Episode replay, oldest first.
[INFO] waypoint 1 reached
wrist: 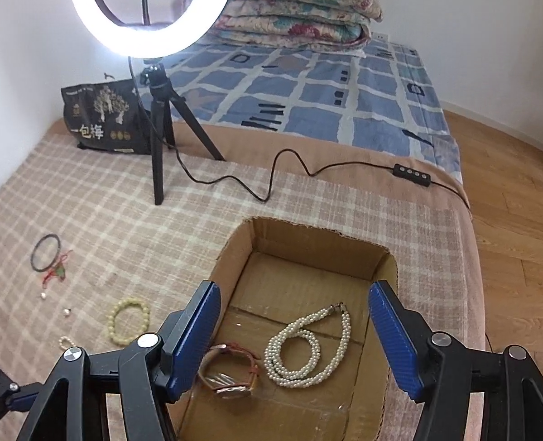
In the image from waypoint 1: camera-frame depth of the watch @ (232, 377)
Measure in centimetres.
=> about 24.8 cm
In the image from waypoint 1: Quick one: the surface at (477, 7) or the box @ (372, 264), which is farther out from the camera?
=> the surface at (477, 7)
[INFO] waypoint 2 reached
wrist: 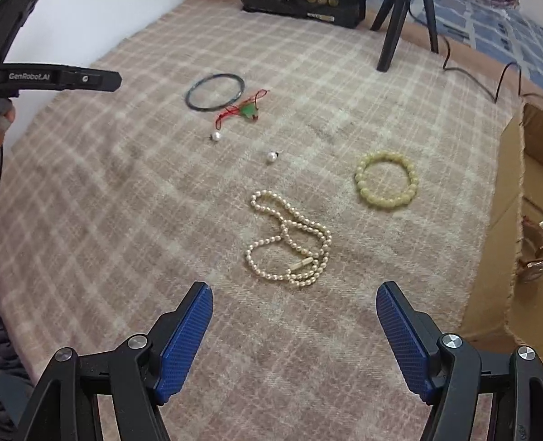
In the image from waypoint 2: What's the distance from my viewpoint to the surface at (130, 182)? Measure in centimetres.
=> about 24.8 cm
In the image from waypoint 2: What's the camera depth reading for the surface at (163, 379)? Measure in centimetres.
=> about 6.7 cm
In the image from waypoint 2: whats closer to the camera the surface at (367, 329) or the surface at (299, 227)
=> the surface at (367, 329)
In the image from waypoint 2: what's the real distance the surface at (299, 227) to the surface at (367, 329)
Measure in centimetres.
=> about 9.1 cm
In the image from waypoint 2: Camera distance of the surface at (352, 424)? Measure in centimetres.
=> about 14.1 cm
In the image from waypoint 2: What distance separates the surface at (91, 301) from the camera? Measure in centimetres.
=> about 19.8 cm
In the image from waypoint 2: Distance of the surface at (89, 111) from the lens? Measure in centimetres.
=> about 31.8 cm
